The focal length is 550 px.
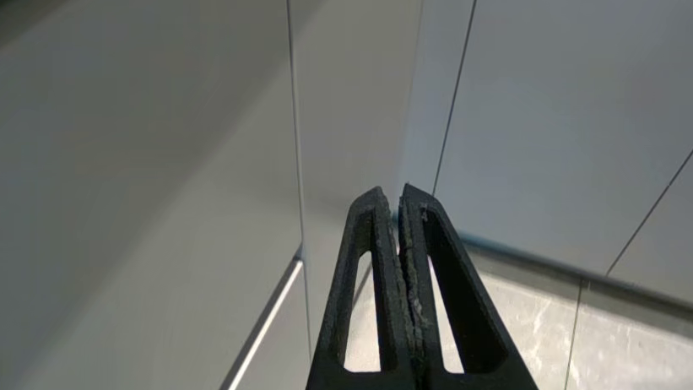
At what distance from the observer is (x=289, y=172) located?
1.360ft

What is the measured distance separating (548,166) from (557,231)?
0.14 meters

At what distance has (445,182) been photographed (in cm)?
91.7

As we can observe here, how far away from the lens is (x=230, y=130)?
306 millimetres

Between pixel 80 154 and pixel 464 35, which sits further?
pixel 464 35

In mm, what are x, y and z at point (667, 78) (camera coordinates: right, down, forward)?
(381, -139, 663)

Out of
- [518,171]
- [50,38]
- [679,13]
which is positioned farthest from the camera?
[518,171]

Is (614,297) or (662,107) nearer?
(662,107)

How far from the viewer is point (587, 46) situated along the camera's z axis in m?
0.67

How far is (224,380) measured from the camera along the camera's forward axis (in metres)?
0.41

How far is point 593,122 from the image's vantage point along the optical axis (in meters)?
0.74

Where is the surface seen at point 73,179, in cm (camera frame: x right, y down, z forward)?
(-10.0, -0.6, 20.1)

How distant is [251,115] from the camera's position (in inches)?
12.94

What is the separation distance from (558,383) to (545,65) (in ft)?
1.75

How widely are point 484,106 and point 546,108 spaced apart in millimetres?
83

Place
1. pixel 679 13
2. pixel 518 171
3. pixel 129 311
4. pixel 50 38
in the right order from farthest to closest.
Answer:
pixel 518 171
pixel 679 13
pixel 129 311
pixel 50 38

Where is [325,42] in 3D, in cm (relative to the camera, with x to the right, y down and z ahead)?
(-1.6, -11.0, 40.7)

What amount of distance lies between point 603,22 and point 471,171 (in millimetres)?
300

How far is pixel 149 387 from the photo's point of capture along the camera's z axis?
0.30m

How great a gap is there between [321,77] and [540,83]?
0.41 meters

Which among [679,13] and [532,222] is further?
[532,222]

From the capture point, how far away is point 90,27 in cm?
19.0

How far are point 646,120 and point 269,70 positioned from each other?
0.57m
